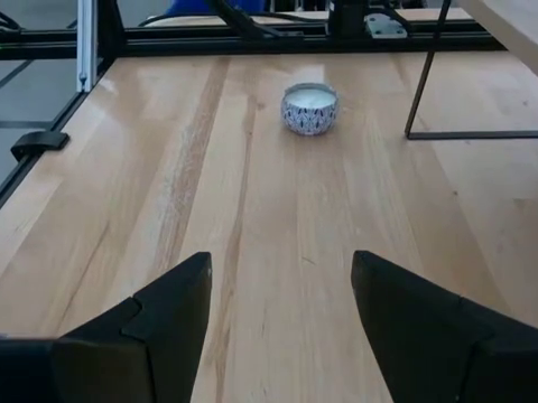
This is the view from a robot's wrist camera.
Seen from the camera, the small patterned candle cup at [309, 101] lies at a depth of 38.4 cm.
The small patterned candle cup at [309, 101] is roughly 5.9 cm across.
